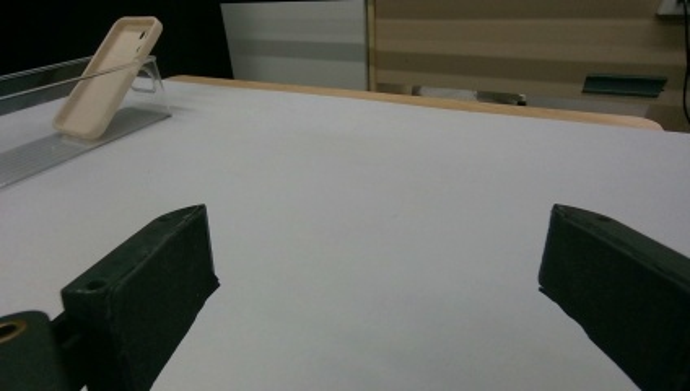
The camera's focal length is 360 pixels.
Please tell me whether the point at (x=410, y=180) or the point at (x=152, y=88) is farther from the camera.
The point at (x=152, y=88).
Guess how far the point at (x=210, y=103) is from the lens. No need to be exact.
About 492 mm.
From the camera's point of view, is the point at (x=52, y=39) more than 500 mm away? Return a boolean.
True
What's the z-distance of the point at (x=474, y=256) from the camera? No need to be exact.
About 216 mm.
Tell me the distance from the camera to the point at (x=687, y=131). No need to be exact.
About 1180 mm.
Distance of the point at (x=650, y=74) from the lens? No need to be exact.
About 1137 mm.
Between the point at (x=687, y=131) and the point at (x=410, y=180), what's the distance? No need to be exact.
About 1423 mm.
